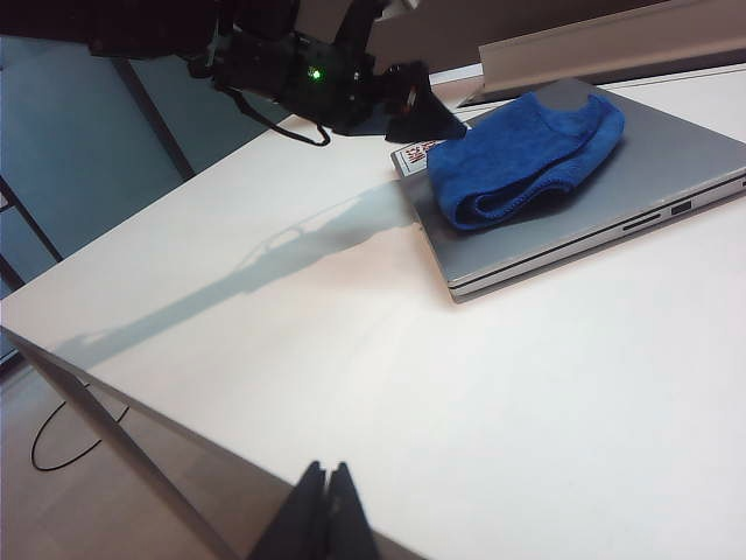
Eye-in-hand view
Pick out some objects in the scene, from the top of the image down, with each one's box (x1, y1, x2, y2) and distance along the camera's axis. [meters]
- gray laptop: [393, 79, 746, 301]; 0.382 m
- blue cloth: [428, 93, 625, 230]; 0.448 m

